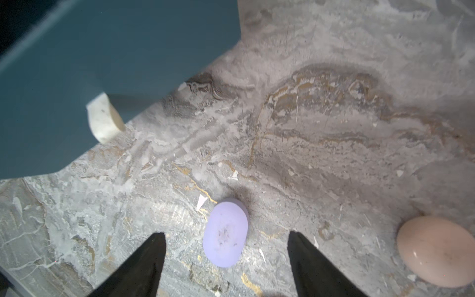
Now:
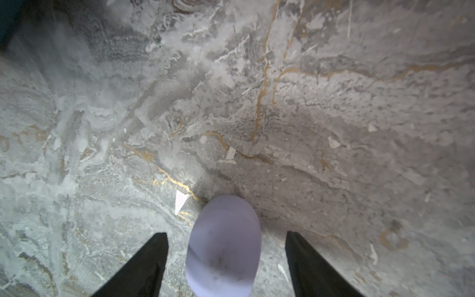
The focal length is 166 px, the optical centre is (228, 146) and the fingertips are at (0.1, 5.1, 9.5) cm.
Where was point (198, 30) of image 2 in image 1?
[224, 108]
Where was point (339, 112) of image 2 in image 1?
[293, 156]
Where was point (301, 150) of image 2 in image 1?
[274, 175]
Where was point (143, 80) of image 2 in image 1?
[190, 128]
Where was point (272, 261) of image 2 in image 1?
[255, 246]
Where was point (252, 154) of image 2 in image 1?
[247, 175]
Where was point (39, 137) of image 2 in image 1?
[117, 153]
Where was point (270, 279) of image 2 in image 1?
[254, 260]
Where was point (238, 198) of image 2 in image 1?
[237, 201]
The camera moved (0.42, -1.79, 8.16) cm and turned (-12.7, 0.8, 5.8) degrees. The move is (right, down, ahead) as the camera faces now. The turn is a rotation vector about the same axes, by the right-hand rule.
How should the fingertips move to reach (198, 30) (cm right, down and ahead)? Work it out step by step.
In image 1: (224, 108)
Lens distortion: small
Without the rotation = (224, 108) rotated by (12.7, -0.8, -5.8) degrees = (215, 67)
Disparity in y = 67 − 30 = 37 px
Pixels from centre = 67 − 146 = -79 px
Depth = (focal length × move down − pixels from centre × move ahead) ÷ disparity = (166 × (-1.79) − (-79) × 8.16) ÷ 37 = (-297.14 − (-644.64)) ÷ 37 = 347.5 ÷ 37 = 9.4 cm
Right of the camera ≈ -1.7 cm
Down from the camera ≈ -6.1 cm
Offset = (right, down, depth) − fingertips = (-1.7, -6.1, 9.4) − (0.1, 5.1, 9.5) = (-1.8, -11.2, -0.1) cm
Between the fingers? no
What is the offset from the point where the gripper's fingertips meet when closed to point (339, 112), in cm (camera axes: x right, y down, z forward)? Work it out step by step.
In image 1: (293, 156)
Lens distortion: small
Without the rotation = (293, 156) rotated by (12.7, -0.8, -5.8) degrees = (290, 112)
Disparity in x = 290 − 339 = -49 px
Pixels from centre = 290 − 228 = 62 px
Depth = (focal length × move right − pixels from centre × move ahead) ÷ disparity = (166 × 0.42 − 62 × 8.16) ÷ (-49) = (69.72 − 505.92) ÷ (-49) = -436.2 ÷ (-49) = 8.9 cm
Right of the camera = (x − centre x) × depth ÷ focal length = (339 − 228) × 8.9 ÷ 166 = 6.0 cm
Down from the camera = (y − centre y) × depth ÷ focal length = (112 − 146) × 8.9 ÷ 166 = -1.8 cm
Offset = (right, down, depth) − fingertips = (6.0, -1.8, 8.9) − (0.1, 5.1, 9.5) = (5.9, -6.9, -0.6) cm
Between the fingers? no
